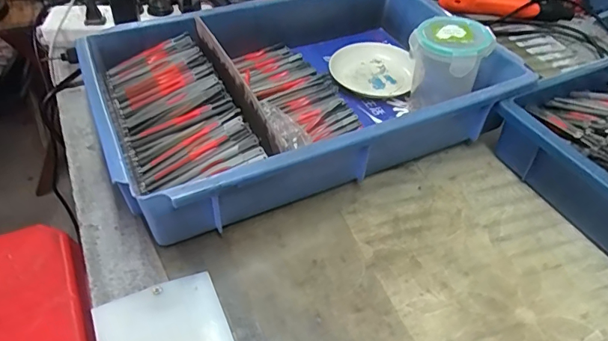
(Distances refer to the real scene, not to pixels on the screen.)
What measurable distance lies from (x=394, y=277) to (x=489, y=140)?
0.751 feet

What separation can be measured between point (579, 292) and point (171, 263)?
357 mm

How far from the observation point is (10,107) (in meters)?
1.269

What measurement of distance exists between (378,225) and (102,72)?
0.371 meters

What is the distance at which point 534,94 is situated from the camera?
1.603 ft

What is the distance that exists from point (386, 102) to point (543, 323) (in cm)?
30.0

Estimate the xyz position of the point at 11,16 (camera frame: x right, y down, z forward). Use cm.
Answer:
(-55.8, -29.5, 87.1)

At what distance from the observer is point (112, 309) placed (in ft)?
1.187

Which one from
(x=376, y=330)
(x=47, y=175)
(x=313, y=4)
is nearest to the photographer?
(x=376, y=330)

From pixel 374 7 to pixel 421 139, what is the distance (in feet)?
0.914

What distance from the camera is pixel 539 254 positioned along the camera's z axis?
1.400ft

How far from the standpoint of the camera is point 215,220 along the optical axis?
408mm

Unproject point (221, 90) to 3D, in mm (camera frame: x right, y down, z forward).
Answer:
(-82, -80, 454)

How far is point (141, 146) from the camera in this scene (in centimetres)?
43.6

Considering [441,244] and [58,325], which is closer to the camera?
[441,244]

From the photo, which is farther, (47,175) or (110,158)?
(47,175)

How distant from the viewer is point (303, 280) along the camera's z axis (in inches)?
15.57

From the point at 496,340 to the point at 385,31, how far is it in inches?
18.61

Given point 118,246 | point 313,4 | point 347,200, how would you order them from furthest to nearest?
point 313,4 > point 347,200 > point 118,246

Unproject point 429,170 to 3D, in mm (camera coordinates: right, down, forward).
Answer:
(136, 0, 497)

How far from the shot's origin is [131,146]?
443 millimetres

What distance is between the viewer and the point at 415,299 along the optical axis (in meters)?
0.389

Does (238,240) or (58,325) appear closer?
(238,240)
